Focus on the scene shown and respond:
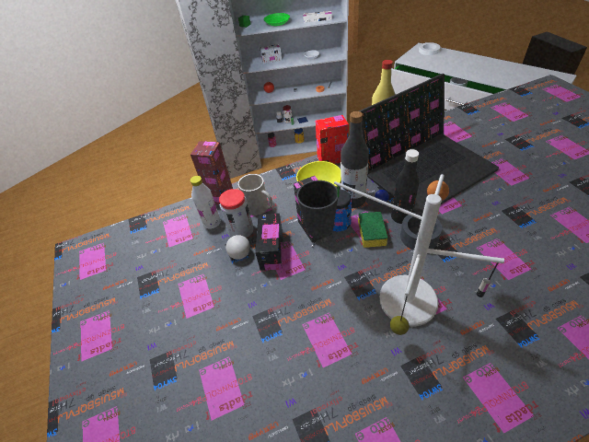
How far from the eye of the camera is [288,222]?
3.680 ft

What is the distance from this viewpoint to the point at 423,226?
2.282 feet

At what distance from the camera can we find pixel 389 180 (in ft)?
3.893

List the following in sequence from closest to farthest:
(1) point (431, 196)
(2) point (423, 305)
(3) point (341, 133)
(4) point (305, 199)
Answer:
1. (1) point (431, 196)
2. (4) point (305, 199)
3. (2) point (423, 305)
4. (3) point (341, 133)

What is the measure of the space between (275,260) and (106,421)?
1.675 ft

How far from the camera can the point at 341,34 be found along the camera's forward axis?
2396 millimetres

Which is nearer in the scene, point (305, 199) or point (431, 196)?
point (431, 196)

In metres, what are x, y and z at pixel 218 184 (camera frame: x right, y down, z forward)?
(-0.231, -0.111, 1.130)

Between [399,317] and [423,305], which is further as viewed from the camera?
[423,305]

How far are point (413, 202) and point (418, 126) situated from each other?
356mm

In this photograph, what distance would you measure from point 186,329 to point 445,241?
2.367 ft

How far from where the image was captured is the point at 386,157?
1.226m

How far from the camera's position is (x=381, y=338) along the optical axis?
850 mm

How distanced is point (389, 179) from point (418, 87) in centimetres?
29.9

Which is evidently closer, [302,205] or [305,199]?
[302,205]

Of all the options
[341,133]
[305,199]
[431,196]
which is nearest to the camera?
[431,196]

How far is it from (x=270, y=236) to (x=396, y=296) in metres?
0.353

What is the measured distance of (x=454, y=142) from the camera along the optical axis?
4.230 feet

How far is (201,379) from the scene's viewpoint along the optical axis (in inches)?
32.45

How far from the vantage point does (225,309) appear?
3.078ft

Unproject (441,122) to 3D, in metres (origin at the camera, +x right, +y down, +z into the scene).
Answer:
(0.511, -0.341, 1.291)

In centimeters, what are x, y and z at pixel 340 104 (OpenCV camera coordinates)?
(34.5, -88.1, 280.5)

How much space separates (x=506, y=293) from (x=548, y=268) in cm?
14.1
